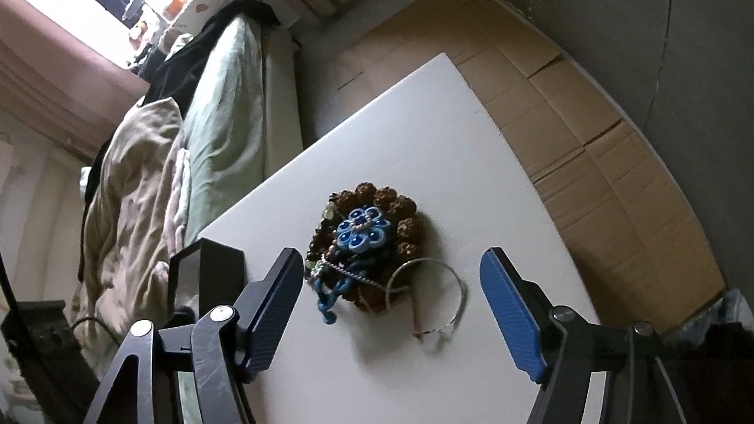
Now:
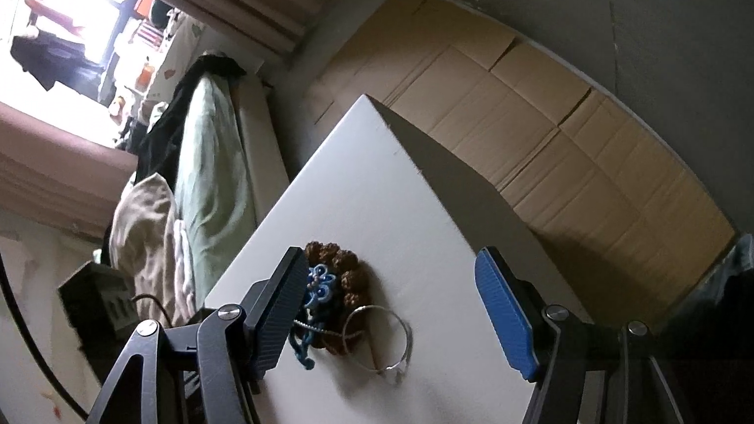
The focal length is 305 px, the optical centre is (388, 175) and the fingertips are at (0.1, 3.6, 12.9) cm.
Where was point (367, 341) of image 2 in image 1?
[409, 299]
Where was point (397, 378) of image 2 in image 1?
[439, 343]
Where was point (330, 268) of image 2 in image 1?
[385, 213]
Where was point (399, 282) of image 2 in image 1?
[462, 239]
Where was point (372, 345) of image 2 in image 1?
[415, 304]
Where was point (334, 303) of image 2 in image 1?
[383, 251]
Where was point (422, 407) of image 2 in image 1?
[461, 378]
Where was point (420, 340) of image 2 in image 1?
[474, 304]
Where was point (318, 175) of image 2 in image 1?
[377, 121]
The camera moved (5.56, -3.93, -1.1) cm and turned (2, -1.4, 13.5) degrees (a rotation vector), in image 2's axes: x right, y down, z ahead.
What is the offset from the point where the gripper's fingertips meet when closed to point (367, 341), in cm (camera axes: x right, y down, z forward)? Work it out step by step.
Match in image 1: (409, 299)
Lens distortion: too large to triangulate
Estimated depth ≈ 20.6 cm
Right of the camera ≈ -1.6 cm
Down from the camera ≈ 12.6 cm
Offset = (right, down, depth) - fingertips = (-1.6, 12.6, 20.6) - (0.1, 3.6, 12.9) = (-1.7, 9.0, 7.7) cm
Would closing now pinch that exact spot? no
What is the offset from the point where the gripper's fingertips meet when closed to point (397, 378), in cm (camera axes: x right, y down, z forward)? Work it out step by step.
Match in image 1: (439, 343)
Lens distortion: too large to triangulate
Estimated depth ≈ 18.0 cm
Right of the camera ≈ 0.6 cm
Down from the camera ≈ 14.3 cm
Offset = (right, down, depth) - fingertips = (0.6, 14.3, 18.0) - (0.1, 3.6, 12.9) = (0.5, 10.7, 5.1) cm
Would closing now pinch that exact spot? no
